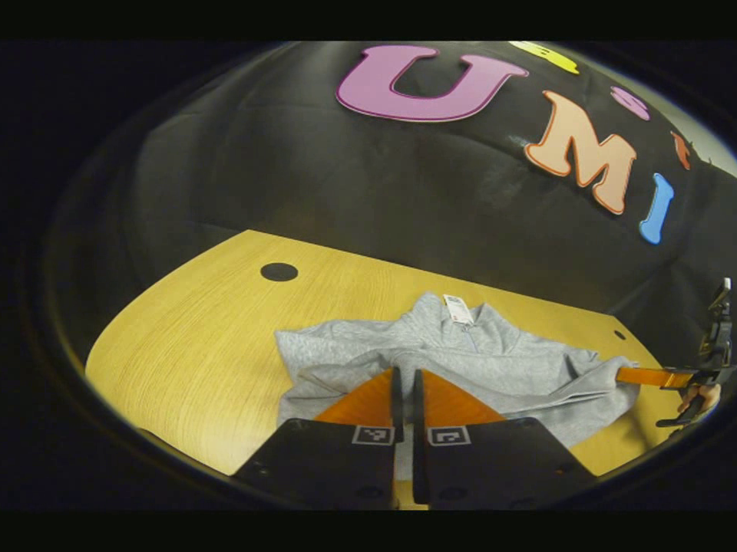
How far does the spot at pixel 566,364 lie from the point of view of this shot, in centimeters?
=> That's 26 centimeters.
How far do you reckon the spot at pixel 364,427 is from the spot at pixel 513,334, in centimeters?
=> Looks like 32 centimeters.
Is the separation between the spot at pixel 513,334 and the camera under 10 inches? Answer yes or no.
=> No.
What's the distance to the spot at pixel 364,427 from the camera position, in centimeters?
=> I'd estimate 7 centimeters.
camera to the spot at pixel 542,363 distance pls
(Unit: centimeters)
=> 26 centimeters from the camera.
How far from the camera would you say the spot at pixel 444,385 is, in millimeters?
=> It's 111 millimeters away.
